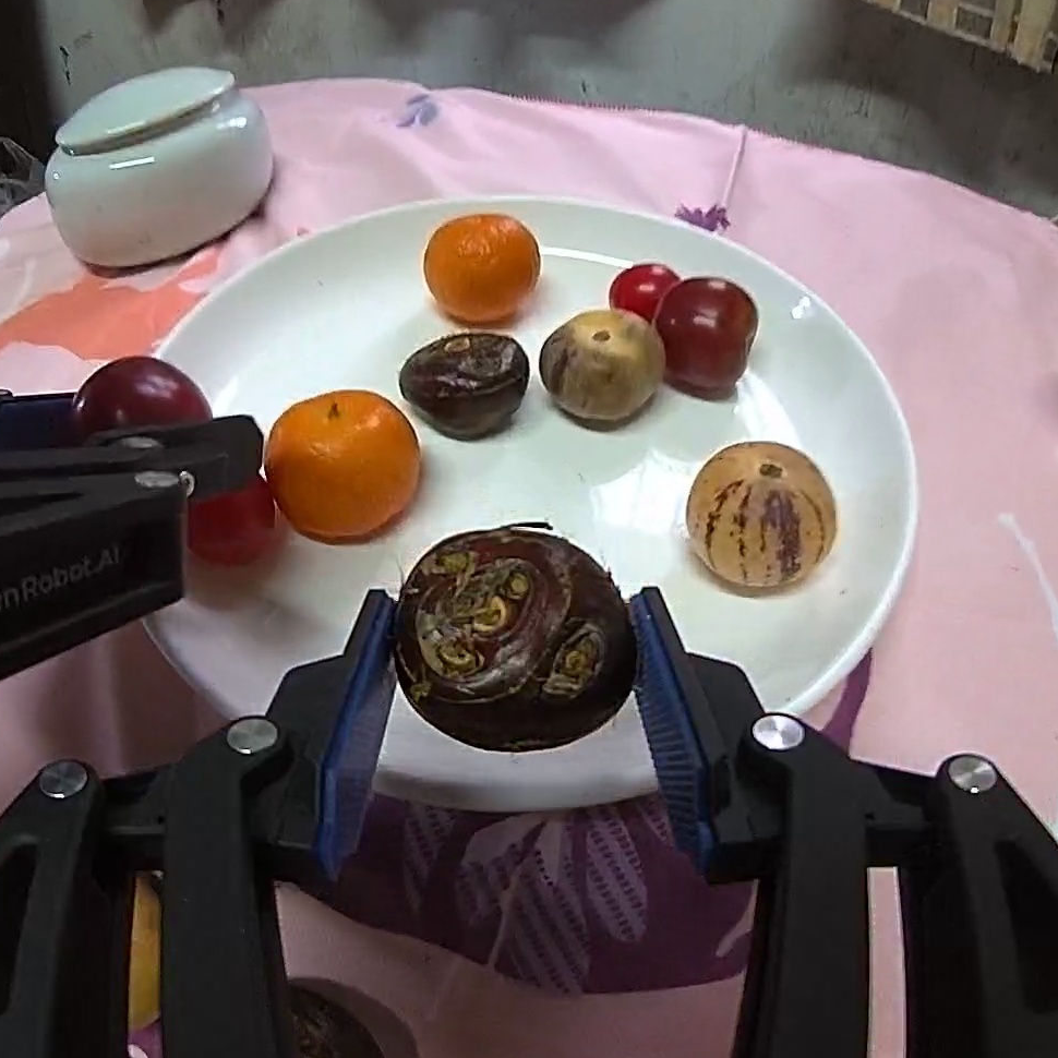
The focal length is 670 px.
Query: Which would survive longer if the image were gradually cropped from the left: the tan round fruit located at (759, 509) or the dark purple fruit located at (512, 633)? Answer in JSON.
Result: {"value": "the tan round fruit"}
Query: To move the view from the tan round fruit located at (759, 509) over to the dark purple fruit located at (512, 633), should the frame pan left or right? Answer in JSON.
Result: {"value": "left"}
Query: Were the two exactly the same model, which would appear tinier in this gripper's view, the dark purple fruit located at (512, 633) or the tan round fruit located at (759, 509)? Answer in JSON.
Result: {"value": "the tan round fruit"}
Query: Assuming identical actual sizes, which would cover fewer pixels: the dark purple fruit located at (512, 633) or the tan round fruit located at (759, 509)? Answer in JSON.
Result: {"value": "the tan round fruit"}
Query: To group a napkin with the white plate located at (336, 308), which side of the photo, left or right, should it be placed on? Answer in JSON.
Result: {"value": "left"}
